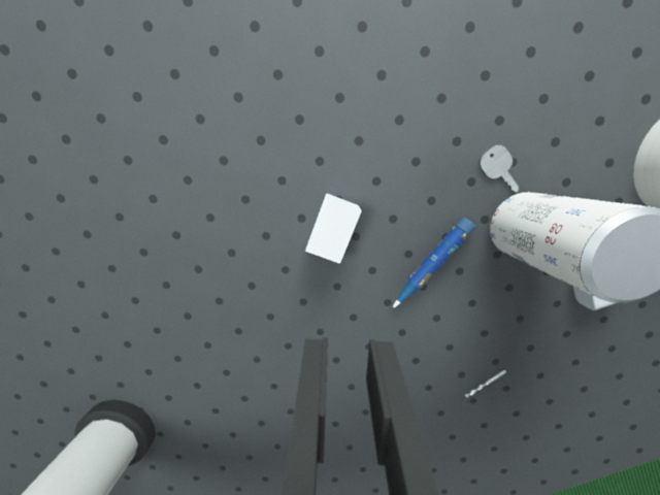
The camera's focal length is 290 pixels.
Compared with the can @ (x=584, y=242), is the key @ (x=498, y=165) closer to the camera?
no
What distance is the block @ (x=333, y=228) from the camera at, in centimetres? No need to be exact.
approximately 27 centimetres
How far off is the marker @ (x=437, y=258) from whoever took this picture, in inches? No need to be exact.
approximately 12 inches
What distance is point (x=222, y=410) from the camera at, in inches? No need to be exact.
approximately 15 inches
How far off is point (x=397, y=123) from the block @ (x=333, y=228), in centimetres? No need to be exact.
approximately 12 centimetres
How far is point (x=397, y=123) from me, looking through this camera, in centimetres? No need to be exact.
approximately 28 centimetres
